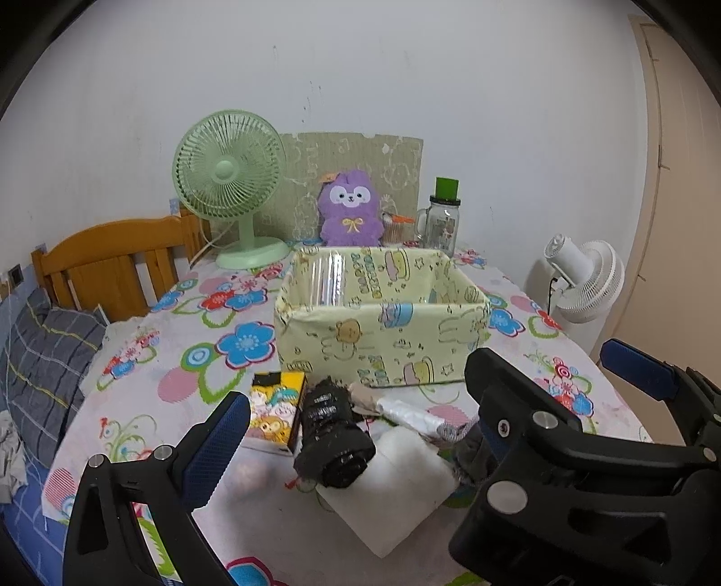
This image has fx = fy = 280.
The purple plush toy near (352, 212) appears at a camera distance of 22 in.
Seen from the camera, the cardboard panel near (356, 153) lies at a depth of 24 in.
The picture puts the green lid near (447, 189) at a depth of 21 in.
